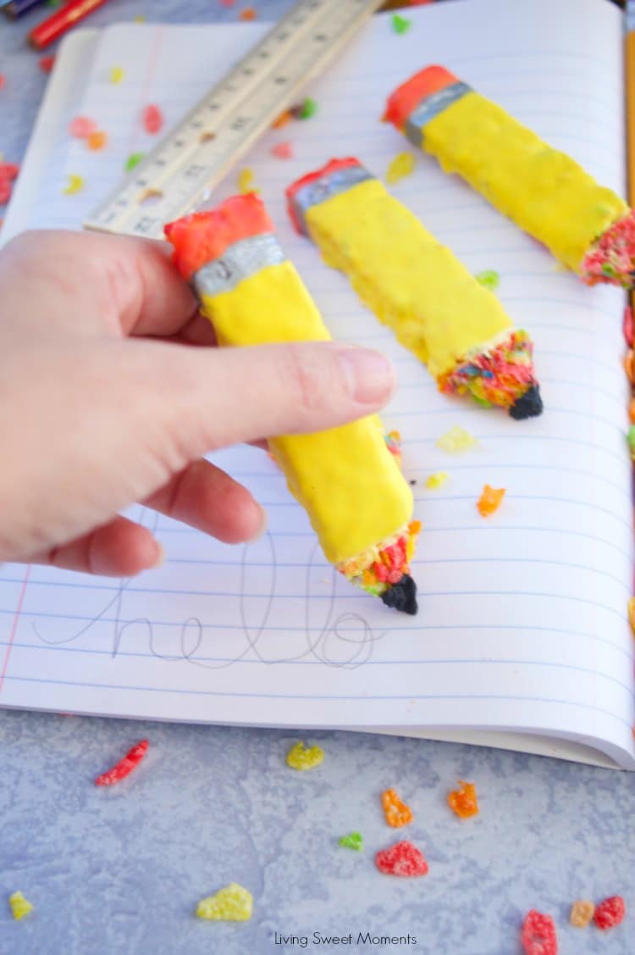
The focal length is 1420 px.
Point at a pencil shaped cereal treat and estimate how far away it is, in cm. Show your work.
Pixel: (320, 459)
Opposite edges: (211, 210), (411, 611)
Apparent size = sqrt((411 - 211)**2 + (611 - 210)**2) = 448 px
True size ~ 11.0 cm
Distance = focal length * true size / apparent size = 1420 * 11.0 / 448 = 34.9 cm
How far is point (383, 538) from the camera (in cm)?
35.7
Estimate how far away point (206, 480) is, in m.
0.374
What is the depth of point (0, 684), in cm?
38.2
